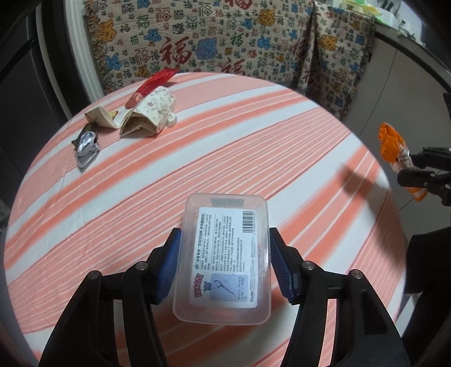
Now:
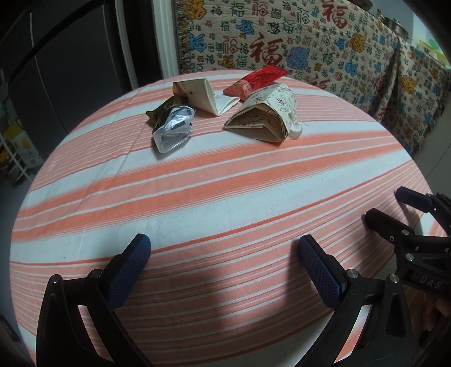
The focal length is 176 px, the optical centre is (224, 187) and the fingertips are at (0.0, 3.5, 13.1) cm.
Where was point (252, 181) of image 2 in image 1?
[135, 167]
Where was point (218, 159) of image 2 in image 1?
[116, 160]
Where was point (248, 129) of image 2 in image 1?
[134, 132]
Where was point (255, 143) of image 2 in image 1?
[140, 140]
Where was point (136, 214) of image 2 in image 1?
[72, 210]
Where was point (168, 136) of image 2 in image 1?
[82, 155]
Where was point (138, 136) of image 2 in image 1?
[70, 160]
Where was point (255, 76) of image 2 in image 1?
[146, 86]
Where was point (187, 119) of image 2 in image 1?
[90, 140]
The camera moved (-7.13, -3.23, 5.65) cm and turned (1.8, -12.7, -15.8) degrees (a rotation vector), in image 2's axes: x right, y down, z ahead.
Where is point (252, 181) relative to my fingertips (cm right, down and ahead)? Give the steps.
In image 1: (135, 167)
Lens distortion: too large to triangulate
Depth ≈ 13.5 cm
Right of the camera = (x - centre x) × depth / focal length = (252 - 224) × 13.5 / 176 = 2.1 cm
Down from the camera = (y - centre y) × depth / focal length = (181 - 187) × 13.5 / 176 = -0.5 cm
From the fingertips = (right, down, depth) - fingertips = (2.1, -0.5, 13.5) - (0.0, 3.5, 13.1) = (2.1, -4.0, 0.4) cm
Would the fingertips close on that exact spot? no
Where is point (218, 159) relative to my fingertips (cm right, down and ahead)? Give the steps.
In image 1: (116, 160)
Lens distortion: too large to triangulate
Depth ≈ 14.8 cm
Right of the camera = (x - centre x) × depth / focal length = (218 - 224) × 14.8 / 176 = -0.5 cm
Down from the camera = (y - centre y) × depth / focal length = (159 - 187) × 14.8 / 176 = -2.4 cm
From the fingertips = (right, down, depth) - fingertips = (-0.5, -2.4, 14.8) - (0.0, 3.5, 13.1) = (-0.5, -5.9, 1.7) cm
Would the fingertips close on that exact spot? no
